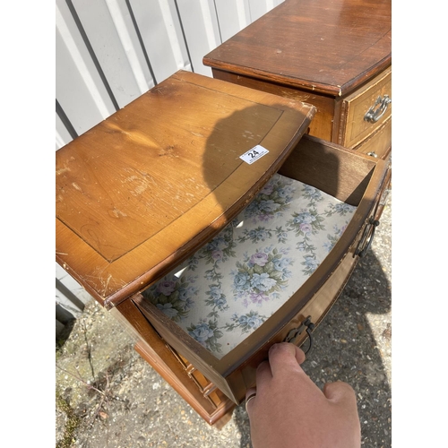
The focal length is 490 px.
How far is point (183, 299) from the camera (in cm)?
77.2
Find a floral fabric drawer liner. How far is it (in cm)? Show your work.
Pixel: (252, 263)
Edges: (180, 326), (332, 197)
Span in pixels = sqrt((332 - 180)^2 + (326 - 197)^2) = 199 px
Physical span ≈ 32.9 cm
Depth = focal length * physical span / span in pixels = 490 * 32.9 / 199 = 81.0 cm
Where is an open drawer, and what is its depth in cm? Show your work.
Pixel: (270, 265)
Edges: (184, 357), (370, 158)
Span in pixels = sqrt((370 - 184)^2 + (357 - 158)^2) = 272 px
Physical span ≈ 43.6 cm
Depth = focal length * physical span / span in pixels = 490 * 43.6 / 272 = 78.5 cm
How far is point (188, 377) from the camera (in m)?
0.816
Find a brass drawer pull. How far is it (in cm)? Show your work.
Pixel: (365, 236)
Edges: (359, 257), (375, 219)
Span in pixels = sqrt((375 - 359)^2 + (257 - 219)^2) = 41 px
Physical span ≈ 6.2 cm
Depth = focal length * physical span / span in pixels = 490 * 6.2 / 41 = 74.1 cm
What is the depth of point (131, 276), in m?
0.607
